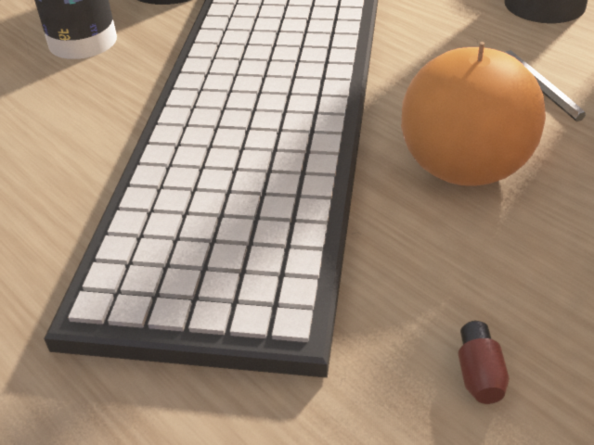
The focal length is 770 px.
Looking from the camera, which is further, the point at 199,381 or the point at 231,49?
the point at 231,49

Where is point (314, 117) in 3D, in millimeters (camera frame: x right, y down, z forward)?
(10, -64, 464)

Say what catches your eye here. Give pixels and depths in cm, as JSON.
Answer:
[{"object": "plug", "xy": [483, 363], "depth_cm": 32.2}, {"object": "keyboard", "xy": [233, 197], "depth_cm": 40.8}]

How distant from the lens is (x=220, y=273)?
1.208 feet

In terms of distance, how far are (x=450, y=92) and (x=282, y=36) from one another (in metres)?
0.177

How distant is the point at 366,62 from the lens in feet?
1.664

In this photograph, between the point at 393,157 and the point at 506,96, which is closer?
the point at 506,96

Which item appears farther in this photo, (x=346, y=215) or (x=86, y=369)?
(x=346, y=215)

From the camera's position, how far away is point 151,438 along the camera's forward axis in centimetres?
32.4

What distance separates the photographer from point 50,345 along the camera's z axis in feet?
1.159

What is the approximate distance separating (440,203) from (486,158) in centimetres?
4.3

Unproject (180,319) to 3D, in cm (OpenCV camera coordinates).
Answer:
(-5.3, 4.4, 34.9)

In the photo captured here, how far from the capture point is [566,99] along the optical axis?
18.84 inches

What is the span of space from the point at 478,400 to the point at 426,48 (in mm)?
296

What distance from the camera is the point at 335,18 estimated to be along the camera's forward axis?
0.551m

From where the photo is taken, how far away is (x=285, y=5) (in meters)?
0.567

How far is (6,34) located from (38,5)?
66 millimetres

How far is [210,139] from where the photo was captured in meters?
0.449
